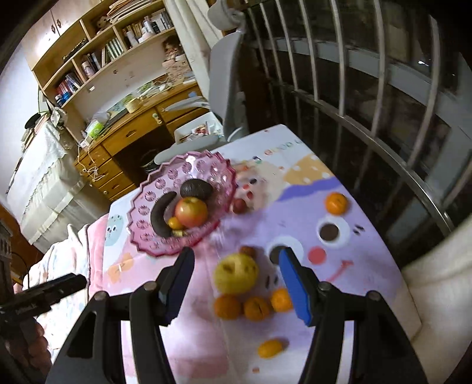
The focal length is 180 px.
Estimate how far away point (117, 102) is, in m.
1.220
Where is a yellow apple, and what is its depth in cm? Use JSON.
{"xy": [236, 273], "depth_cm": 25.5}
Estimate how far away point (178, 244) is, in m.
0.339
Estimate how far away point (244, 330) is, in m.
0.247
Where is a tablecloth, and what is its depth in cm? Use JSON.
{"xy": [280, 149], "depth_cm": 46.3}
